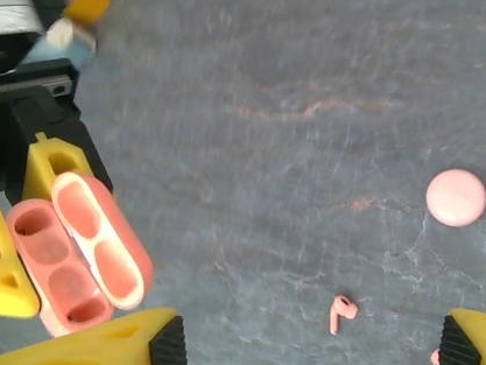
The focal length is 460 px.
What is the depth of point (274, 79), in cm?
49.5
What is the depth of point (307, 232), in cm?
43.0
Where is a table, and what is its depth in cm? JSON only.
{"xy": [401, 22], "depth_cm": 47.6}
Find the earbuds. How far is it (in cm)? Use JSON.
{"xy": [340, 314], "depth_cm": 38.8}
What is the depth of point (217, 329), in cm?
42.2
